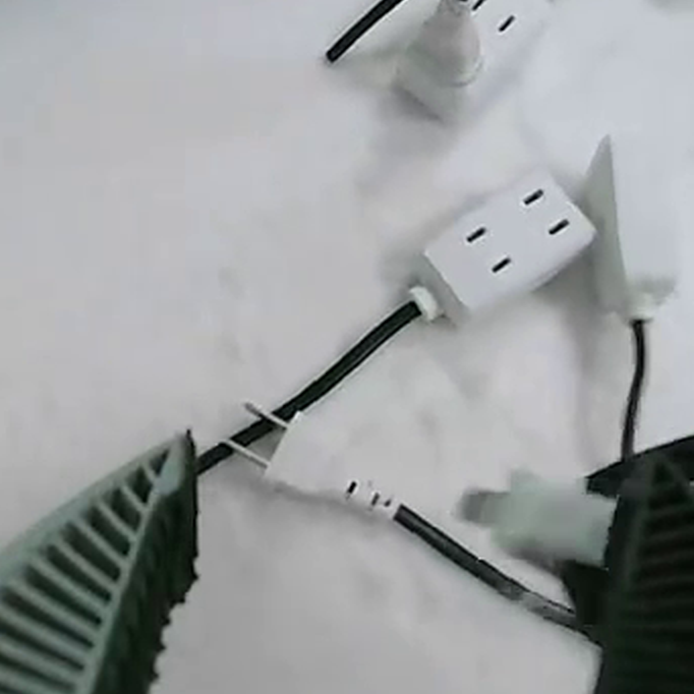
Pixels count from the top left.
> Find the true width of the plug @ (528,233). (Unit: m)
about 0.027 meters
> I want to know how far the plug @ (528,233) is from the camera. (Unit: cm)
about 26.3 centimeters
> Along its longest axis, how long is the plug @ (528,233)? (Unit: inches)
about 1.8 inches
